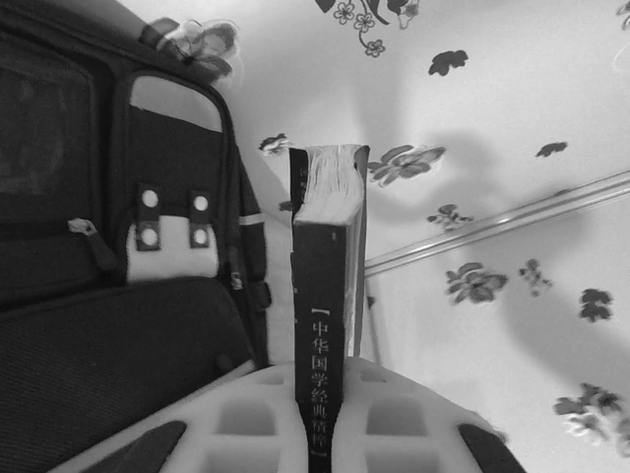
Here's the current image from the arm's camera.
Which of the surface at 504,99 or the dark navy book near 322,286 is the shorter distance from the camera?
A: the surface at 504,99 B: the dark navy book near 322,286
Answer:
B
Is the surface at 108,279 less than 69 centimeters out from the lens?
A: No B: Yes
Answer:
B
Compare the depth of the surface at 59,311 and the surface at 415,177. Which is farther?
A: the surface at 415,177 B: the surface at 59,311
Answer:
A
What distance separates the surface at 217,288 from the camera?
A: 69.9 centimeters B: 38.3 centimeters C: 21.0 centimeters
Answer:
B
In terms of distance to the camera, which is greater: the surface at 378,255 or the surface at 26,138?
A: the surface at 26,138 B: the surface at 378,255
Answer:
B
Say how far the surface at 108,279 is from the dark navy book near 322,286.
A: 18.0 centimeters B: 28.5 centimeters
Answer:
B
